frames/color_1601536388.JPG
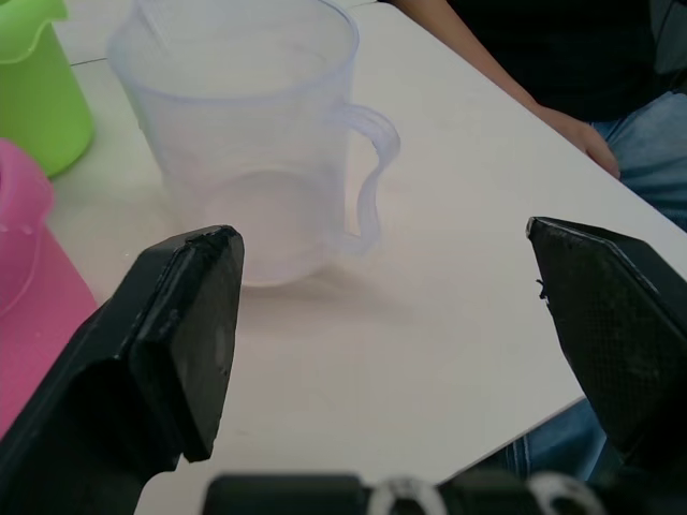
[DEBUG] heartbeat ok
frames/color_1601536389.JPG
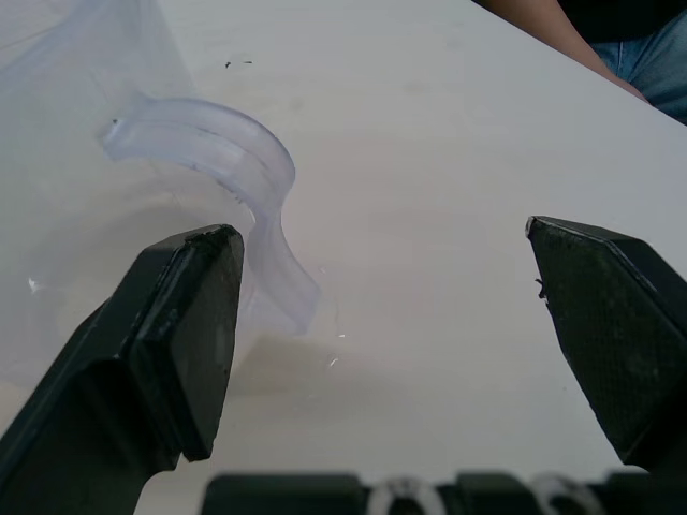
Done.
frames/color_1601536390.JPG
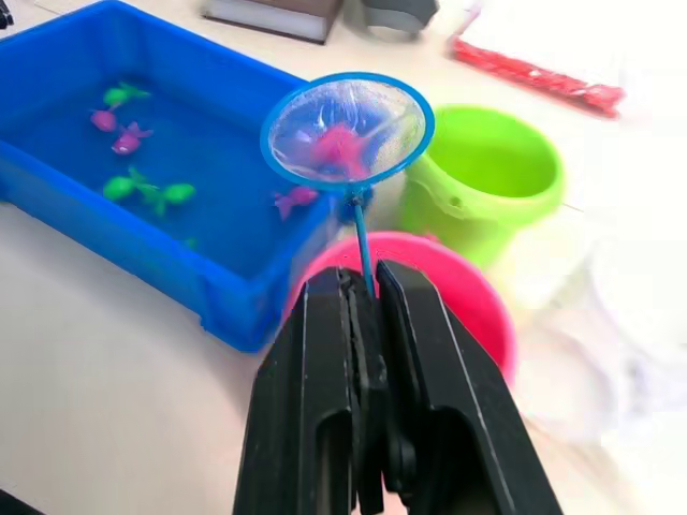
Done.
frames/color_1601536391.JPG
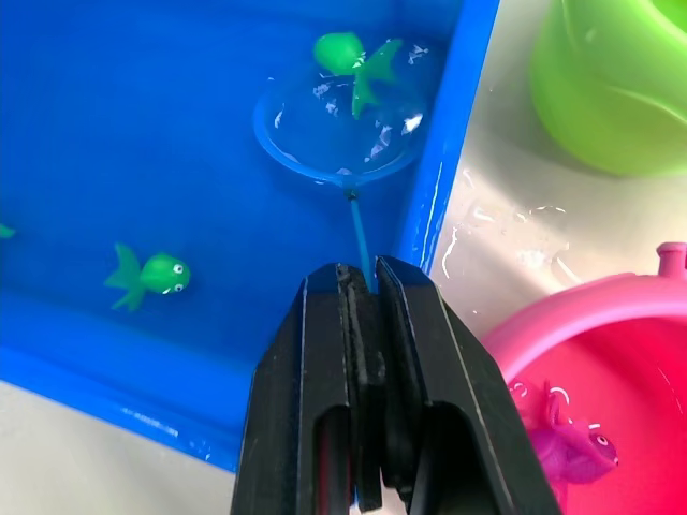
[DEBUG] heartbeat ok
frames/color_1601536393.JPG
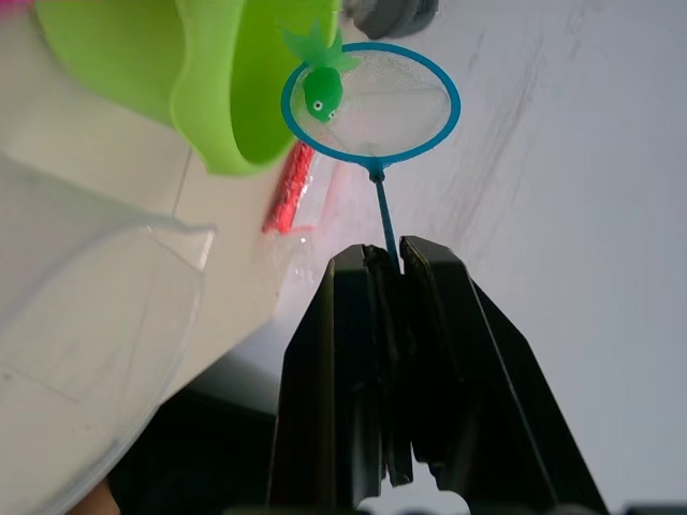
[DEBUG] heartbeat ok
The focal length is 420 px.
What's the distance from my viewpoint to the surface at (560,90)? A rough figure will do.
632 mm

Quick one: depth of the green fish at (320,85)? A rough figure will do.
182 mm

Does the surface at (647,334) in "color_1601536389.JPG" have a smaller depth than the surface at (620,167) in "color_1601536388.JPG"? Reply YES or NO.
YES

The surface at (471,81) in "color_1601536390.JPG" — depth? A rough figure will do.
536 mm

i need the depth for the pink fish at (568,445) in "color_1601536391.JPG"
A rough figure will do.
155 mm

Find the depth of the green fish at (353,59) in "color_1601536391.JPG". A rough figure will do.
179 mm

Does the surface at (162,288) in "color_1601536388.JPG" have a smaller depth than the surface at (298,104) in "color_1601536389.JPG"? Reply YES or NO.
YES

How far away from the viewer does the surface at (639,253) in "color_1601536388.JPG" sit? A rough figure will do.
67 mm

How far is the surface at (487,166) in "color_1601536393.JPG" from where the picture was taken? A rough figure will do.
686 mm

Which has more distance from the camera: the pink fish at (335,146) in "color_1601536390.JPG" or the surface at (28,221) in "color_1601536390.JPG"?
the surface at (28,221) in "color_1601536390.JPG"

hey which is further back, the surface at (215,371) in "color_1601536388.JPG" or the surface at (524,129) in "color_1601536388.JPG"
the surface at (524,129) in "color_1601536388.JPG"

